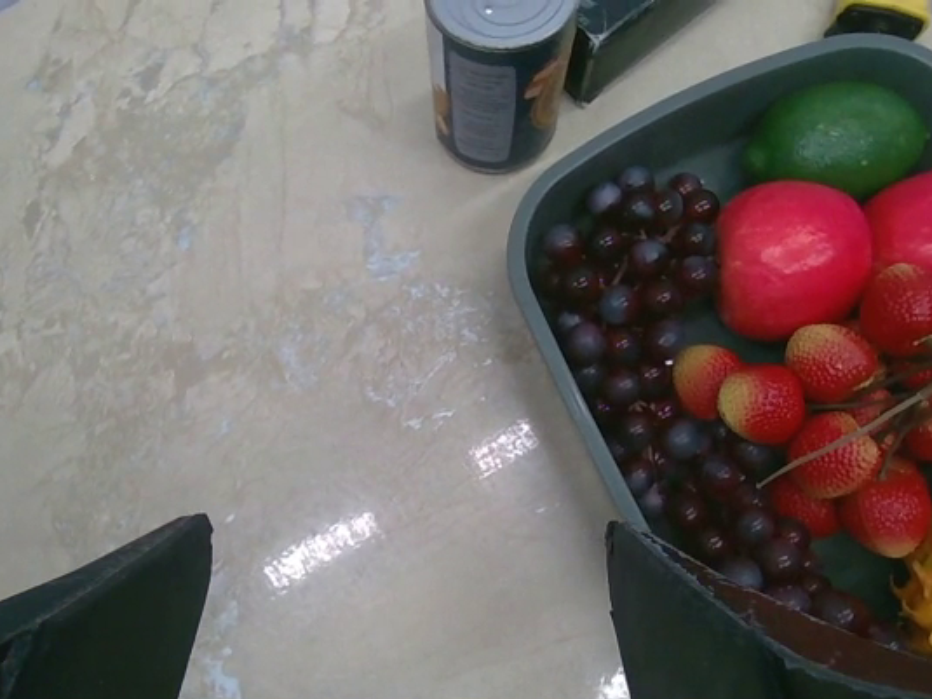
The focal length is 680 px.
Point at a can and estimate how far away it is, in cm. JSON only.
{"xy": [499, 53], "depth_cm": 30.2}
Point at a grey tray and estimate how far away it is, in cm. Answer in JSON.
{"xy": [697, 129], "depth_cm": 36.2}
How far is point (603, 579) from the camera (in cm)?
36.3
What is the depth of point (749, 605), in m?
0.10
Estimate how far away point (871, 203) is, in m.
0.34
